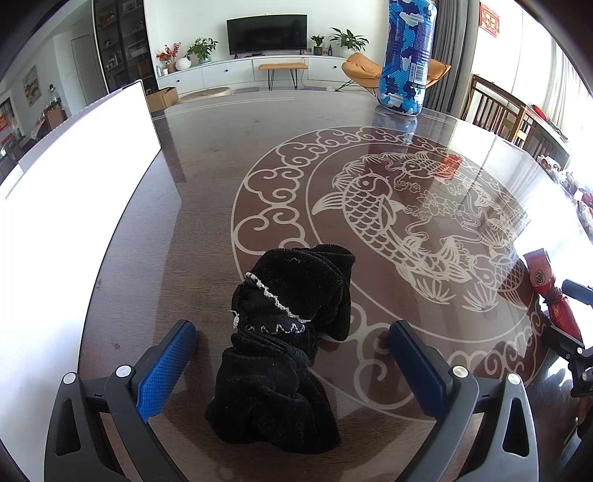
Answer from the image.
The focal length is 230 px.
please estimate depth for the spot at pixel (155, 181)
197 millimeters
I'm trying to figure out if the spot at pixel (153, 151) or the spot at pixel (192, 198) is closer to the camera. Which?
The spot at pixel (192, 198)
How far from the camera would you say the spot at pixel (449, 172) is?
211 millimeters
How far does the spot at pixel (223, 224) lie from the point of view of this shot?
159 millimeters
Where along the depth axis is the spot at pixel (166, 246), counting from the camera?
149 millimeters
